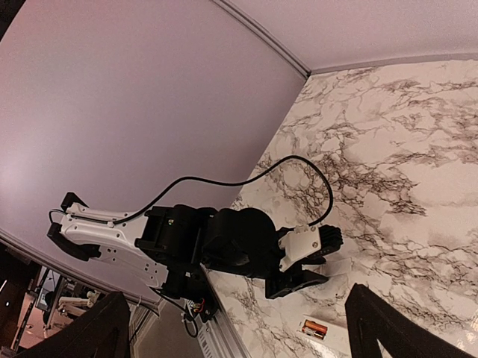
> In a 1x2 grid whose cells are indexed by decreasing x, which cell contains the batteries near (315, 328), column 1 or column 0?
column 0
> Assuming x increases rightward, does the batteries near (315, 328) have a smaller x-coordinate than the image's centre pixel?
no
